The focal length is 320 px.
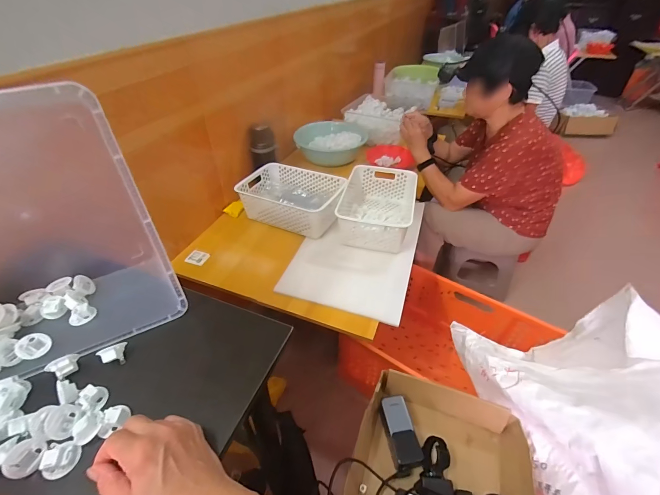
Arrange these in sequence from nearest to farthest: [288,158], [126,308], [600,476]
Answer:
[126,308] < [600,476] < [288,158]

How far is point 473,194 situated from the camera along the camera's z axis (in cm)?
104.7

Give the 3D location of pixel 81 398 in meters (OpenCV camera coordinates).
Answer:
(-0.274, 0.167, 0.356)

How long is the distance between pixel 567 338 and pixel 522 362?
0.554 feet

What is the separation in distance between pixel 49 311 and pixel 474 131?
1.279 m

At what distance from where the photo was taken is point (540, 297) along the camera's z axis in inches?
67.92

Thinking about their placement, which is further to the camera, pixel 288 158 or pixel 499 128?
pixel 288 158

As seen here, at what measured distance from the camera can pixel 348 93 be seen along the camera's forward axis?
2.125m

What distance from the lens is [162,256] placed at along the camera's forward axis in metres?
0.409

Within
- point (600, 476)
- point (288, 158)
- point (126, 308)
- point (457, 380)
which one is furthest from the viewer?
point (288, 158)

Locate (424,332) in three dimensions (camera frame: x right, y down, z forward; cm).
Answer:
(37.1, 33.4, 125.9)

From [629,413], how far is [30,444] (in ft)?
2.837

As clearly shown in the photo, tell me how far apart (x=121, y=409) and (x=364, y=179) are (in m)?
0.897

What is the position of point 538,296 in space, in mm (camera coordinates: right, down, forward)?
(1117, 263, 1727)

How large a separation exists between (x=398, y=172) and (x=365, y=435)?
0.747m

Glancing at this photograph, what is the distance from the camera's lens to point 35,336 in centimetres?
39.5

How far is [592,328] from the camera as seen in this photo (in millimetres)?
779

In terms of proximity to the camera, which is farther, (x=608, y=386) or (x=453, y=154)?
(x=453, y=154)

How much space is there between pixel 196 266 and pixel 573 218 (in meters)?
1.932

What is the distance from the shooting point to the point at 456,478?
0.634 metres

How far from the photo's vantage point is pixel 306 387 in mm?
1038

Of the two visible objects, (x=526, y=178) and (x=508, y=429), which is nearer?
(x=508, y=429)

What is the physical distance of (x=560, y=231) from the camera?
1.766 m
